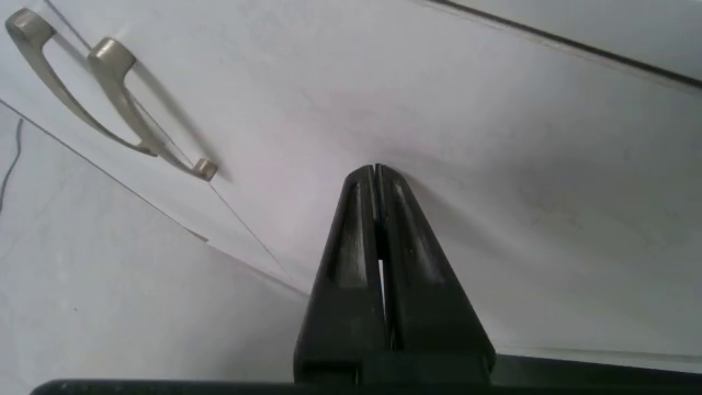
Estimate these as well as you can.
Q: The spot at (87, 190) vs the spot at (88, 335): is the first one nearer the camera? Return a boolean.
A: false
Q: Estimate depth: the spot at (104, 272). Answer in mm. Number only.
A: 897
Q: Checking: how far is the spot at (142, 244) from my camera right now? Answer in mm. Number only.
A: 922
Q: Would you say the spot at (89, 325) lies more than 2000 millimeters from where the camera is? Return a boolean.
A: false
Q: How far does the spot at (33, 358) lie from the point of view of this shot? Answer in mm. Number only.
A: 834
